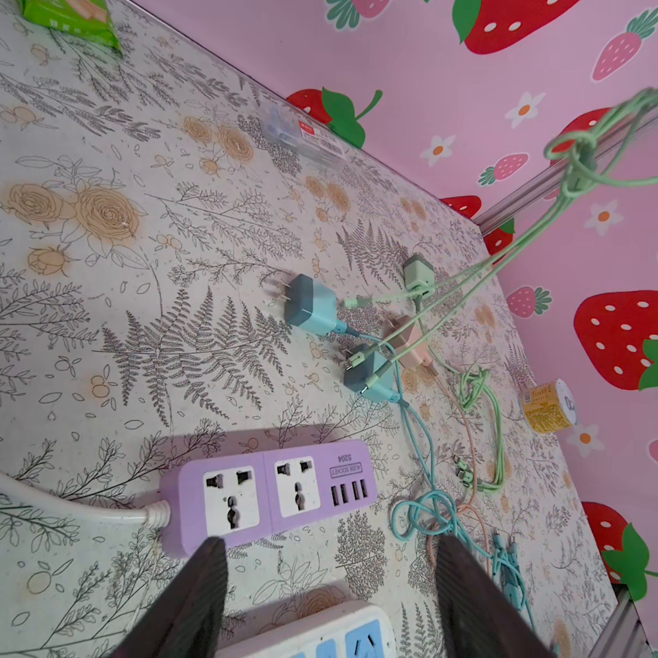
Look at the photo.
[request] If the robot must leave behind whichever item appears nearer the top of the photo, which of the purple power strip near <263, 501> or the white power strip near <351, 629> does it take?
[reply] The white power strip.
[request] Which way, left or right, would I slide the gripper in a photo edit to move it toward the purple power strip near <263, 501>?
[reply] Left.
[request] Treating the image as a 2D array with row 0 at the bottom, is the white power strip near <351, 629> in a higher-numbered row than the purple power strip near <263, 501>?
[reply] No.
